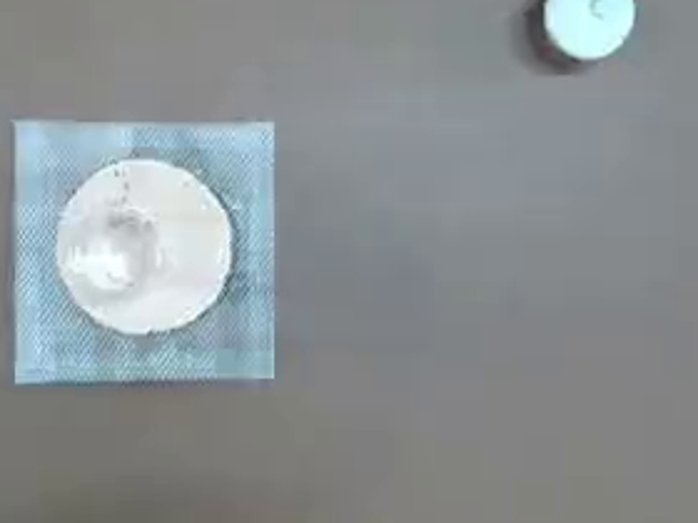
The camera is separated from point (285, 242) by 23.3 inches.
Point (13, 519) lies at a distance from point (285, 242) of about 9.5 inches.
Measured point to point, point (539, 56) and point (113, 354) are 12.6 inches apart.
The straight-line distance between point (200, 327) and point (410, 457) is 7.8 inches.
